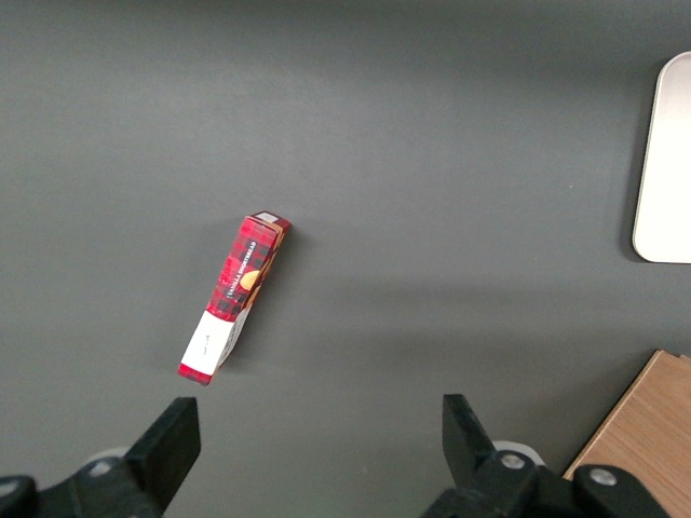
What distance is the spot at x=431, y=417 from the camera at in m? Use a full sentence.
The picture puts the spot at x=431, y=417 at a depth of 0.635 meters.
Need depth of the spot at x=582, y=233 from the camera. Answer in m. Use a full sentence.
From where the picture was taken, the spot at x=582, y=233 is about 0.557 meters away.
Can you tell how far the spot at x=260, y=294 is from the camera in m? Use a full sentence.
In this image, the depth of the spot at x=260, y=294 is roughly 0.607 meters.
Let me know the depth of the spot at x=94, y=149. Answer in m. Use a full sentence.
The distance from the camera to the spot at x=94, y=149 is 0.526 meters.
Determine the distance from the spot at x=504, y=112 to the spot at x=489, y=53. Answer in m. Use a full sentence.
A straight line from the spot at x=504, y=112 to the spot at x=489, y=53 would be 0.073 meters long.
